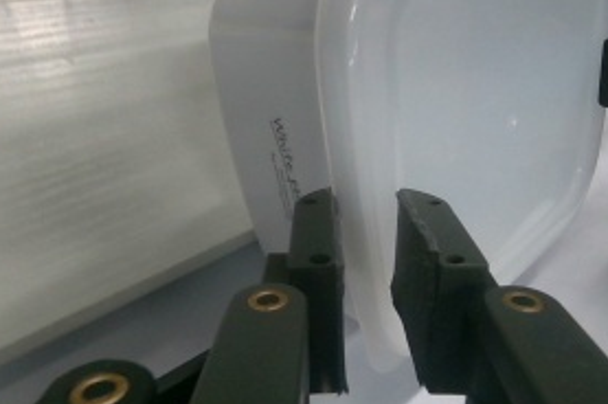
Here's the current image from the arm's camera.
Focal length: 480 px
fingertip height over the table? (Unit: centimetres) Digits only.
6.5

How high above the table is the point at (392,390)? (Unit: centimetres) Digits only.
0.0

